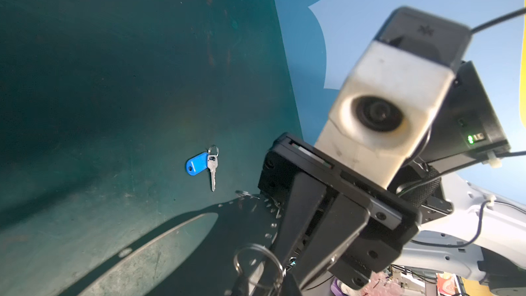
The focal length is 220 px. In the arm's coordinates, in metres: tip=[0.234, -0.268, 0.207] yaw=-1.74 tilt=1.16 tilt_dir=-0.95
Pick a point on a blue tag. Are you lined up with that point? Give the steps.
Blue tag: pixel (197, 163)
Where the gripper would land if lowered vertically: (72, 254)
Error right in the image: about 0.127 m
Error up in the image: about 0.099 m
Image right, in the arm's axes = (cos(yaw), sin(yaw)) = (cos(-1.74), sin(-1.74)) = (-0.168, -0.986)
Image up, in the arm's axes = (-sin(yaw), cos(yaw)) = (0.986, -0.168)
Move = error right * image right + error up * image up = 0.127 * (-0.168, -0.986) + 0.099 * (0.986, -0.168) = (0.076, -0.142) m
New position = tip + move = (0.234, -0.268) + (0.076, -0.142) = (0.310, -0.410) m
Distance to move = sqrt(0.076^2 + (-0.142)^2) = 0.161 m
Lined up (within 0.02 m)? 0.161 >= 0.02, so no
